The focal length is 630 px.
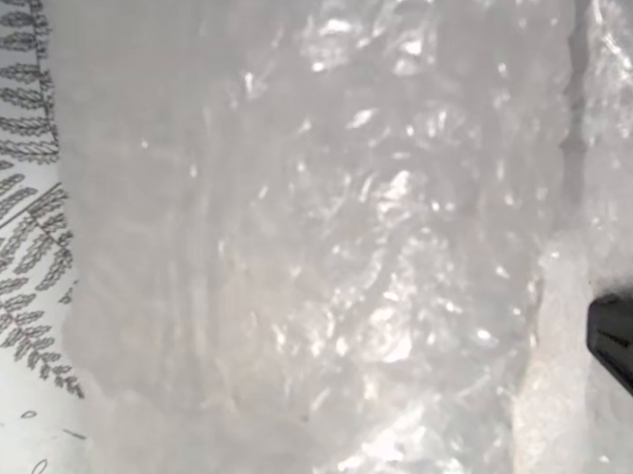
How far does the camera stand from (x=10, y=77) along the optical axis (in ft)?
0.426

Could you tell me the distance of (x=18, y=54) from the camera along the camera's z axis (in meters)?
0.129

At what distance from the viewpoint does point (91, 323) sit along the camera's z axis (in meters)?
0.151

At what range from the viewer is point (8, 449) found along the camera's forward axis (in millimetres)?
153

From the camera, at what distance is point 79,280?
0.148 meters

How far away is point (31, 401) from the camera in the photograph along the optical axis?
0.498 feet

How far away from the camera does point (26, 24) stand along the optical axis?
128 millimetres

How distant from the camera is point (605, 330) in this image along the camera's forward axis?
0.175 metres

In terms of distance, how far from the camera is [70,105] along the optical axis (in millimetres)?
136
